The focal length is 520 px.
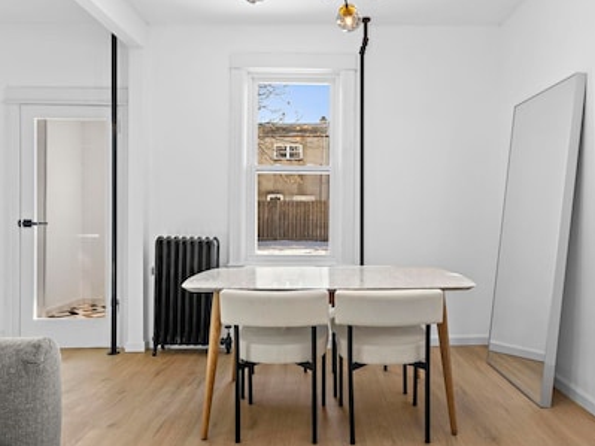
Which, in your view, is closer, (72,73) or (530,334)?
(530,334)

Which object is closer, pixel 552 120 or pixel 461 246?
pixel 552 120

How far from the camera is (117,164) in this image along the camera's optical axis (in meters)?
4.58

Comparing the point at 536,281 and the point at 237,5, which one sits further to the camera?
the point at 237,5

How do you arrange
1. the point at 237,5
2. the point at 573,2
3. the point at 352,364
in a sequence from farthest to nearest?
the point at 237,5 → the point at 573,2 → the point at 352,364

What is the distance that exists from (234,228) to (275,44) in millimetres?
1637

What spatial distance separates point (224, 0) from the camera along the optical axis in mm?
4015

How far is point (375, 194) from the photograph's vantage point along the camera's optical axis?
4.50 m

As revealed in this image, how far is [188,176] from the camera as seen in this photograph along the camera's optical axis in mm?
4560

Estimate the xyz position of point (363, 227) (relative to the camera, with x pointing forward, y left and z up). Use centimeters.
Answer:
(448, -57, -4)

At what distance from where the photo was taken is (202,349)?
4.45 m

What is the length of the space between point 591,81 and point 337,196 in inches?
87.5

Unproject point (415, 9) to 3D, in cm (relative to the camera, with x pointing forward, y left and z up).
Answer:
(411, -95, 171)

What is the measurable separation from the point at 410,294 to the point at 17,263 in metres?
3.65

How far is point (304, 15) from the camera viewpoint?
427cm

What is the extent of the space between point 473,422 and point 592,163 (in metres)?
1.63

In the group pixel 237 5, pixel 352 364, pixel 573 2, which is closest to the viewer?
pixel 352 364

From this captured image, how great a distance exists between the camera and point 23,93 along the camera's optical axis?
15.3ft

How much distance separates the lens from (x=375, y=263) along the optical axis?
4.49 metres

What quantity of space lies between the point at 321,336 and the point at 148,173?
8.02 feet

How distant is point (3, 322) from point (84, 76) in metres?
2.24

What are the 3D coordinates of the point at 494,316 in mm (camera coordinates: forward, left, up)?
(4023, -1553, -740)

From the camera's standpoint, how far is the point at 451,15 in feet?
13.9
